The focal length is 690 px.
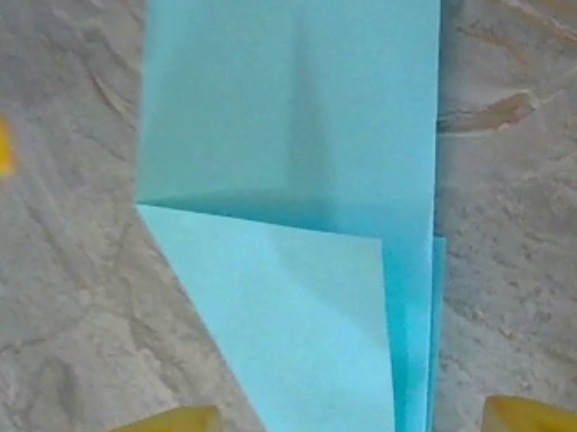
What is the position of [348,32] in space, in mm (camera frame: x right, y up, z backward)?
(14, 43, -158)

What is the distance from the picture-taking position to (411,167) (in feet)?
0.49

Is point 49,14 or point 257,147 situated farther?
point 49,14

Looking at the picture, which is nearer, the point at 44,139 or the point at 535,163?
the point at 535,163

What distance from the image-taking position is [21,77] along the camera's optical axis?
26.7 cm

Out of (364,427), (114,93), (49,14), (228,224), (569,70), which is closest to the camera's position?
(569,70)

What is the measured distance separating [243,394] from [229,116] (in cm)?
7.5

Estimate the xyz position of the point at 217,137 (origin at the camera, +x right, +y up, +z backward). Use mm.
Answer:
(-19, 22, -188)

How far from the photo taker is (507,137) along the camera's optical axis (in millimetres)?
139

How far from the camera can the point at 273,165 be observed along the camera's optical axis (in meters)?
0.17

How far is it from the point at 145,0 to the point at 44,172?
77 mm

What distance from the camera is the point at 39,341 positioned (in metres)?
0.26

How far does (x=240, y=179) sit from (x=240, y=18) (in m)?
0.04

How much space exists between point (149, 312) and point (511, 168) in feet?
0.41

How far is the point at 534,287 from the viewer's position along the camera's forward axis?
0.14m

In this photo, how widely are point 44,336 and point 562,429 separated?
0.21 m

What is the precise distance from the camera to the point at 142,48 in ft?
0.72

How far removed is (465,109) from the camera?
14.6cm

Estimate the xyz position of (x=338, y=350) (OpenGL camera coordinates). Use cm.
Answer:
(1.1, -3.0, -15.4)

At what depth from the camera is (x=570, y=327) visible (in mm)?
131

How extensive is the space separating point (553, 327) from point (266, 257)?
0.221 ft

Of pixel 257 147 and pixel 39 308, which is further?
pixel 39 308

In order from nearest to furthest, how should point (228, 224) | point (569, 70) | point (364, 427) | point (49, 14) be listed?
point (569, 70) → point (364, 427) → point (228, 224) → point (49, 14)
